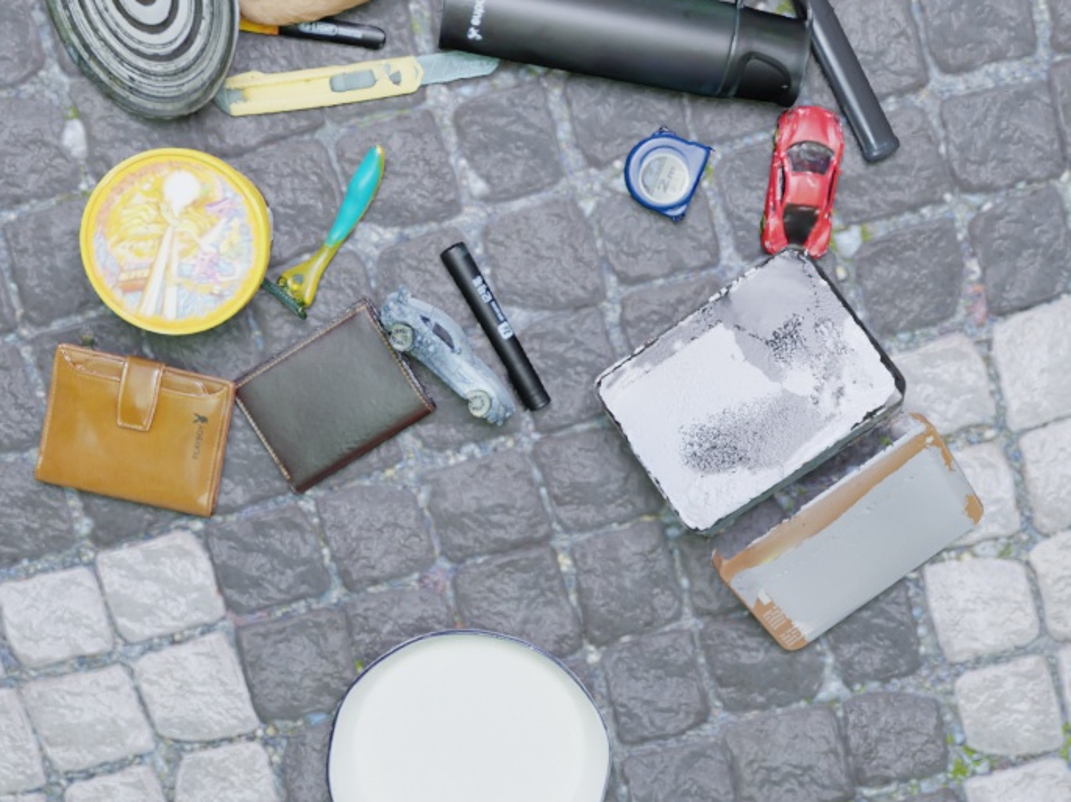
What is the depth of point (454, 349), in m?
0.982
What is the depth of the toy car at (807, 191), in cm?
99.3
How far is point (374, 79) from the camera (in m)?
0.985
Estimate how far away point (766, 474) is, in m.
0.916
